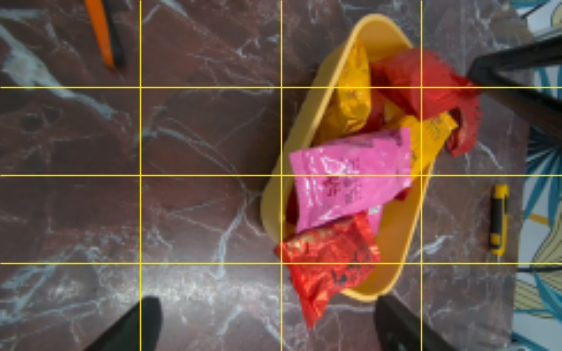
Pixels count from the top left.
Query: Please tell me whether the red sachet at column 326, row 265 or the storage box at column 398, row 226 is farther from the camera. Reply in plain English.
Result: Between the red sachet at column 326, row 265 and the storage box at column 398, row 226, the more distant from the lens is the storage box.
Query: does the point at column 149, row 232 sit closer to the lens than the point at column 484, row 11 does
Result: Yes
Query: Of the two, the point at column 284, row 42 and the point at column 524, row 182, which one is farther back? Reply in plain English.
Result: As for the point at column 284, row 42 and the point at column 524, row 182, the farther away is the point at column 524, row 182.
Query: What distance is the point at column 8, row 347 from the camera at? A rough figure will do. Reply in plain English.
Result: The point at column 8, row 347 is at a depth of 14 cm.
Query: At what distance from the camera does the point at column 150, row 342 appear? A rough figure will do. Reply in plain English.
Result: The camera is separated from the point at column 150, row 342 by 8 cm.
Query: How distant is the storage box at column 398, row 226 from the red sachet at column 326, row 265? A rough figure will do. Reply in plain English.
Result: The vector from the red sachet at column 326, row 265 to the storage box at column 398, row 226 has a length of 14 cm.
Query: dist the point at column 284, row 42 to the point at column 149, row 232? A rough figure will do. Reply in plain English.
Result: The straight-line distance between the point at column 284, row 42 and the point at column 149, row 232 is 22 cm.
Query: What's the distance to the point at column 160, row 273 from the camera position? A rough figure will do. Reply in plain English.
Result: The range from the camera to the point at column 160, row 273 is 19 cm.
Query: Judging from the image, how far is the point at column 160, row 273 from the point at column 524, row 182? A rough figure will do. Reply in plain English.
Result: The direct distance between the point at column 160, row 273 and the point at column 524, row 182 works out to 81 cm.
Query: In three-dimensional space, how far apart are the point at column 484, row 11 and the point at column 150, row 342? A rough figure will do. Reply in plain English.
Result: The 3D distance between the point at column 484, row 11 and the point at column 150, row 342 comes to 70 cm.
